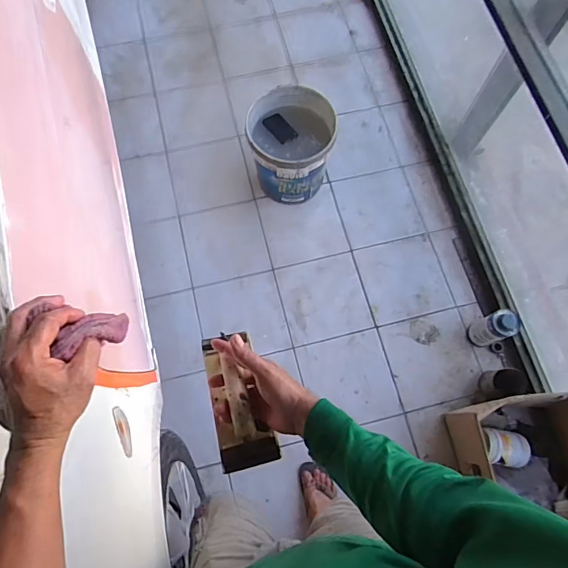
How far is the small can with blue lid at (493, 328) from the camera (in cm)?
136.3
